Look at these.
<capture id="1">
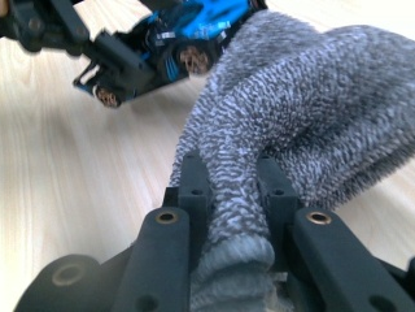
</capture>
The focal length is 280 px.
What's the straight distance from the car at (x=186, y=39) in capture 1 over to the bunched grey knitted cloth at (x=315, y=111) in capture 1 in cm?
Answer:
8.3
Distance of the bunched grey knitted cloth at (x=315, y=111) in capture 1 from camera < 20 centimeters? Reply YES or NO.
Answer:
YES
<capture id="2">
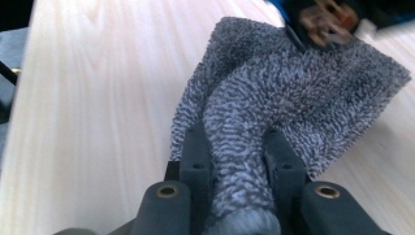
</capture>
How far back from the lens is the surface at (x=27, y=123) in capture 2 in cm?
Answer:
21.5
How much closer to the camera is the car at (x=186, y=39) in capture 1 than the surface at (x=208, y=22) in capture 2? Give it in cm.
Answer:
10.1
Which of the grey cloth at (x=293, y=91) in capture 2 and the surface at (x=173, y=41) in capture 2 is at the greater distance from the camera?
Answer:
surface at (x=173, y=41) in capture 2
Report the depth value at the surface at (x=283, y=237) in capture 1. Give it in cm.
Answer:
7.7
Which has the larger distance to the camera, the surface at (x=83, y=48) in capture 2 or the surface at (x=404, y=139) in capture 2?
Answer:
surface at (x=83, y=48) in capture 2
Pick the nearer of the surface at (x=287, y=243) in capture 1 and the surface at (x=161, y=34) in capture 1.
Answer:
surface at (x=287, y=243) in capture 1
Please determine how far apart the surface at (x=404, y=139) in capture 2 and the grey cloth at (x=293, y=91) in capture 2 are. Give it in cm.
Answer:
9.9
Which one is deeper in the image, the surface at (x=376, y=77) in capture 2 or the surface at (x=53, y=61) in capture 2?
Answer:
surface at (x=53, y=61) in capture 2
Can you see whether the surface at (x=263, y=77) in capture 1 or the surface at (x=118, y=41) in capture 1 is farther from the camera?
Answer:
surface at (x=118, y=41) in capture 1
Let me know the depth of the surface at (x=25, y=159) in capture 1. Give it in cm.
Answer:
25.1
